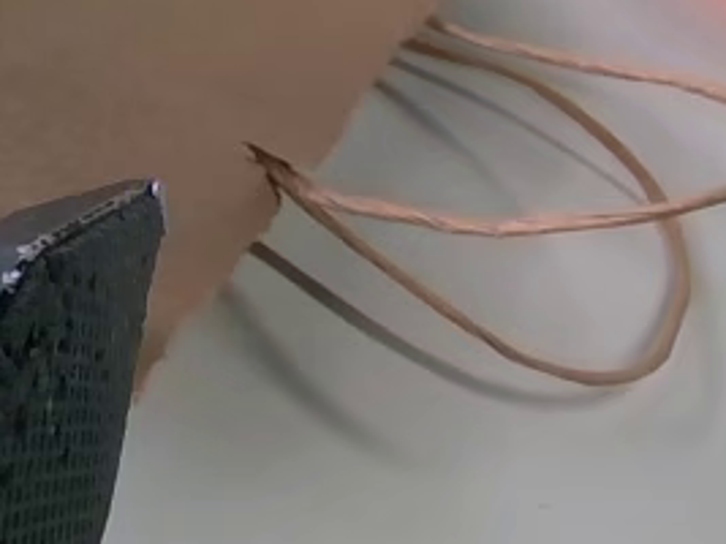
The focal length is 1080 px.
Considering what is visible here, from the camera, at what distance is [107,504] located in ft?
0.291

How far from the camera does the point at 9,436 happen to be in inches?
2.82

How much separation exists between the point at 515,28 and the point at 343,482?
15.0 cm

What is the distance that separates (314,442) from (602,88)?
0.447 feet

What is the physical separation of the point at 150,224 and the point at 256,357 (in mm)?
111

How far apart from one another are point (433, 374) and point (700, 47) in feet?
0.501

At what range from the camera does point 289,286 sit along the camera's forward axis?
22.1 cm

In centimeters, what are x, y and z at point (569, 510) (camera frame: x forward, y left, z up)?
(20.5, -3.8, -4.4)

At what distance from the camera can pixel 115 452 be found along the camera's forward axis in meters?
0.091

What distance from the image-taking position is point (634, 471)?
0.699ft

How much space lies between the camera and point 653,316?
23.8 cm

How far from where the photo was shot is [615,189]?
0.857 feet

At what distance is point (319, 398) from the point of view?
0.680 ft

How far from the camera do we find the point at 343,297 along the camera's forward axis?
0.222m

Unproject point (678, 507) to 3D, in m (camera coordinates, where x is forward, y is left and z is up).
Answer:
(0.210, -0.060, -0.045)

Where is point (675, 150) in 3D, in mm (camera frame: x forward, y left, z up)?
(275, -81, 32)
